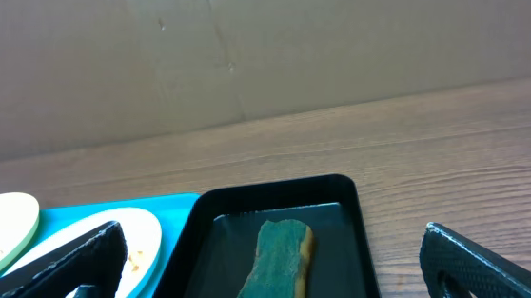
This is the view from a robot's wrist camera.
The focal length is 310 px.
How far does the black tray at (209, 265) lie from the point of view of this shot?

about 32.1 cm

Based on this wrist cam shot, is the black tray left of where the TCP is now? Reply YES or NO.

YES

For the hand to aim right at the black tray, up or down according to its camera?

down

